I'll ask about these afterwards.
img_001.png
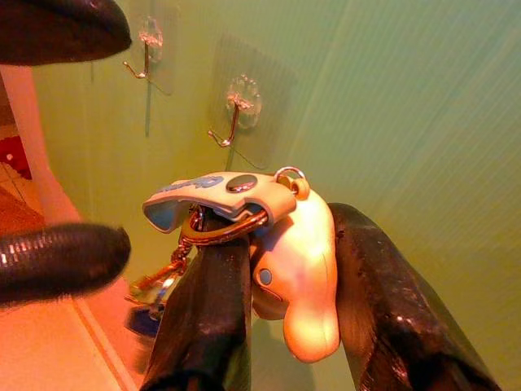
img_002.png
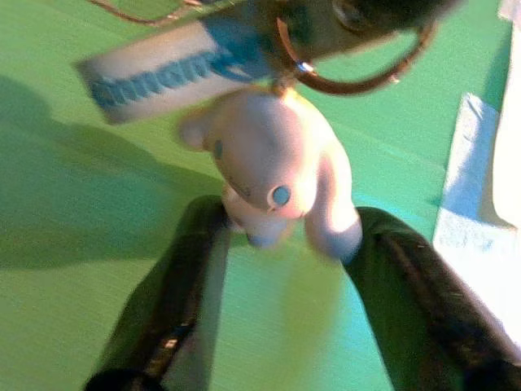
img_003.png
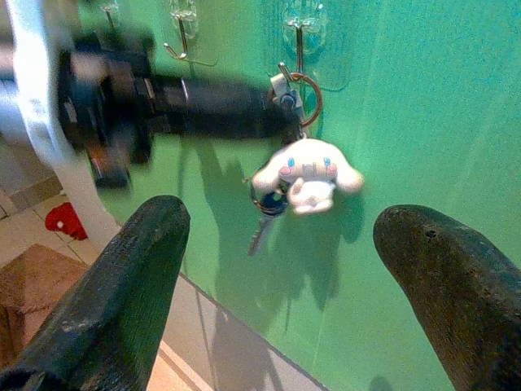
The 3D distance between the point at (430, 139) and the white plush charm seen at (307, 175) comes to 2 inches.
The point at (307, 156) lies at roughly 6 inches from the camera.
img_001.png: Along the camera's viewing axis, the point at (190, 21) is 8 inches out.
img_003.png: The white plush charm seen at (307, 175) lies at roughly 6 inches from the camera.
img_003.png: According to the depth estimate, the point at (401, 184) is 6 inches from the camera.
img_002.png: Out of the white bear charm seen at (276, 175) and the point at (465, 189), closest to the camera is the white bear charm seen at (276, 175).
